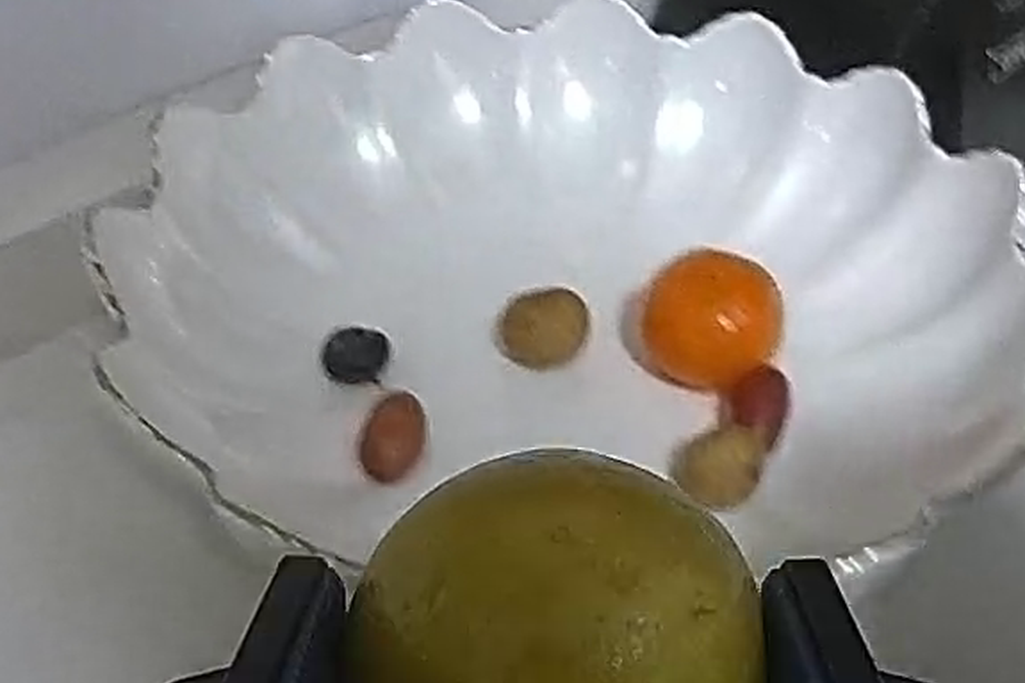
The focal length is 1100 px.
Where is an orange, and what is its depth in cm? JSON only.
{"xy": [717, 304], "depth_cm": 32.4}
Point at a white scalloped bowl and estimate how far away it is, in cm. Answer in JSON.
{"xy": [400, 191], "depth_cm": 39.3}
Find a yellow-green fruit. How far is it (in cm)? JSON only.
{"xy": [558, 625], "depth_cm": 10.0}
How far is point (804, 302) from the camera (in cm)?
37.0
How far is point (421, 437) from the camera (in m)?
0.308
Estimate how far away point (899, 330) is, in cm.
34.3
